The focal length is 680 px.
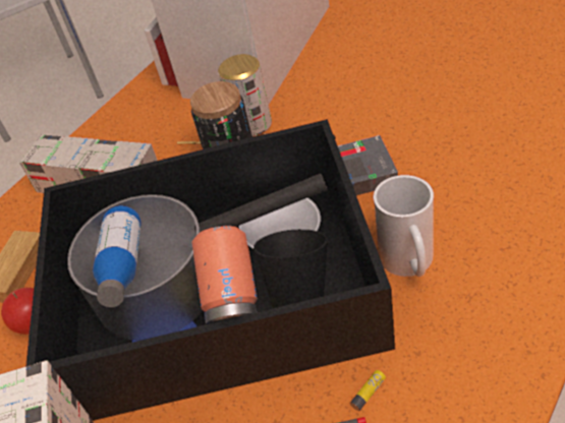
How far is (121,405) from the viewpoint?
30.99 inches

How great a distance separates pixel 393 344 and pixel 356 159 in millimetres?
311

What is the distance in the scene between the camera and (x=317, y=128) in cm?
92.7

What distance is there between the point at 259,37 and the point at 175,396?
588mm

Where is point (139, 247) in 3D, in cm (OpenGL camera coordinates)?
(-20.4, -5.2, -96.8)

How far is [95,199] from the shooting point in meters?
0.944

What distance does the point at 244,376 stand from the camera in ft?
2.593

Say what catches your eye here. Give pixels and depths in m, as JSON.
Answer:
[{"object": "jar", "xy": [224, 274], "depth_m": 0.729}, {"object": "can", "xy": [249, 88], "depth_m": 1.050}, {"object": "battery", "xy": [368, 390], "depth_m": 0.760}, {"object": "mug", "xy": [404, 227], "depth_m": 0.811}]

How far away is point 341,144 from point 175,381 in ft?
1.556

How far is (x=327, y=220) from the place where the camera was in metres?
0.962

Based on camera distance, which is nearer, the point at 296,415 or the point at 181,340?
the point at 181,340

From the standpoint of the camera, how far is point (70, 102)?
8.550 feet

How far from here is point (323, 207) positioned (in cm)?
98.0

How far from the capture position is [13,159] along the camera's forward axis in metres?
2.412

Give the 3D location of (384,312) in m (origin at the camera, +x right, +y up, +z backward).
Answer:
(0.111, -0.111, -0.750)

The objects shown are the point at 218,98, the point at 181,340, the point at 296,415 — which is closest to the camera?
the point at 181,340

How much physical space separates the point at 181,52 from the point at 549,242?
2.143 feet
